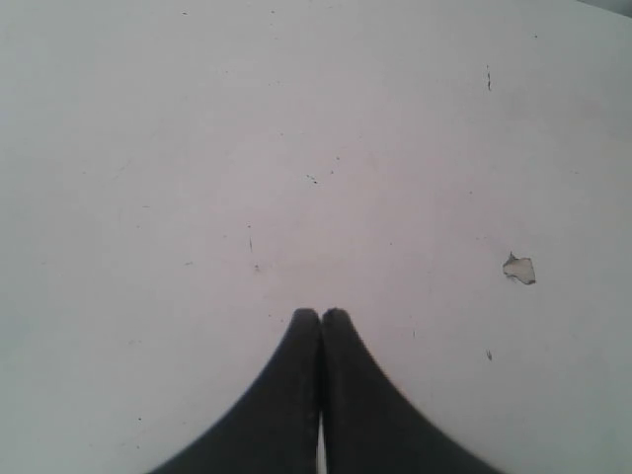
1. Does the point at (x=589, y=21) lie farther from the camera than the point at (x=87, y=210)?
yep
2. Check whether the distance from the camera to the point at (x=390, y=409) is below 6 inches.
yep
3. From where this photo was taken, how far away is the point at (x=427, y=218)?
approximately 13 inches
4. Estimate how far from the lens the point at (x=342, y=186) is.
approximately 13 inches
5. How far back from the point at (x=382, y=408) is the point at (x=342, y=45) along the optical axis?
approximately 14 inches
